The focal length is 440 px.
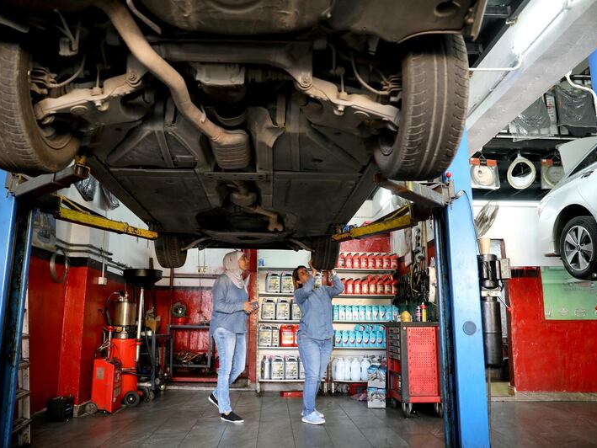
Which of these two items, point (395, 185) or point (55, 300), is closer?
point (395, 185)

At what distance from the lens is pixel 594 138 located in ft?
15.8

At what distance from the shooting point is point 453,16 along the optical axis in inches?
53.7

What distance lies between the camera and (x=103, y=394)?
4.45 meters

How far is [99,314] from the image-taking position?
4.94 m

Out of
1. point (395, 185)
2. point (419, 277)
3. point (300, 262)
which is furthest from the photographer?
point (300, 262)

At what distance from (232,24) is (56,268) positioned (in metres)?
3.89

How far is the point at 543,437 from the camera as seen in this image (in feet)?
12.4

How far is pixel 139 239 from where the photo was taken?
6.76 meters

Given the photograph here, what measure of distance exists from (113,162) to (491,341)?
2.36 metres

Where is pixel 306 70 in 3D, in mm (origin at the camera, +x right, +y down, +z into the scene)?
(27, -554, 1573)

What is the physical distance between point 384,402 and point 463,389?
2789mm

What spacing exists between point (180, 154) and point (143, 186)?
0.53 metres

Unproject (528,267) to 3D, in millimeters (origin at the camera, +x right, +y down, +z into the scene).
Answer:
(3098, 585, 5971)

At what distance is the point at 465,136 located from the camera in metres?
2.94

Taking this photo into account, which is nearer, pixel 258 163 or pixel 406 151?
pixel 406 151

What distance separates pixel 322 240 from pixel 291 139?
2.09 metres

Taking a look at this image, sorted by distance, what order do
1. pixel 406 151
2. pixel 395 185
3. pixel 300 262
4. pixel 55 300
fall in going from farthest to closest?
pixel 300 262, pixel 55 300, pixel 395 185, pixel 406 151

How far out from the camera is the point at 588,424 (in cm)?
427

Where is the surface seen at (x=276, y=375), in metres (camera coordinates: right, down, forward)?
(-0.30, 2.04, 5.87)

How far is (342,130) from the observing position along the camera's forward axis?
6.32ft

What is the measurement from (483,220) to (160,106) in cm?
496

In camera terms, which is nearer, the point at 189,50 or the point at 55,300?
the point at 189,50
